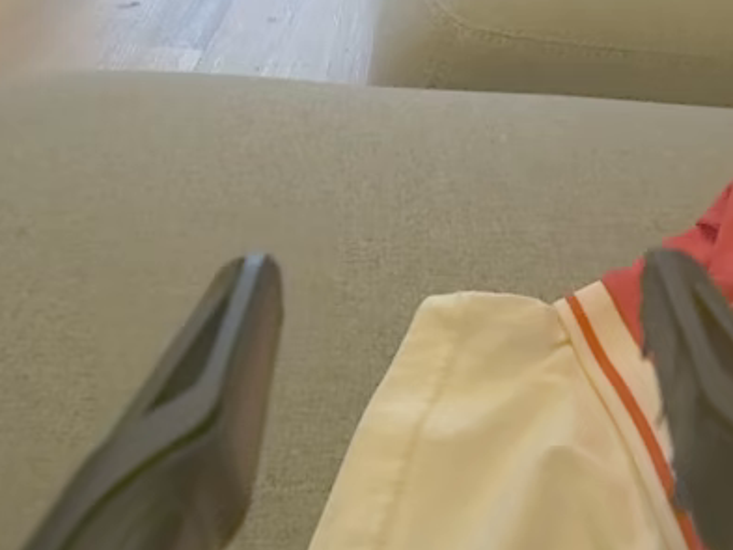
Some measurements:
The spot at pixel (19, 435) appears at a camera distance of 27 centimeters.
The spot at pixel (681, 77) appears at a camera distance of 66 centimeters.
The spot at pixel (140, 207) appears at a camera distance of 36 centimeters.
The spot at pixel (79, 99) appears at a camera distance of 44 centimeters.
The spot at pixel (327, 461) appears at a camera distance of 26 centimeters.
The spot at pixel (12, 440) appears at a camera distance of 27 centimeters.
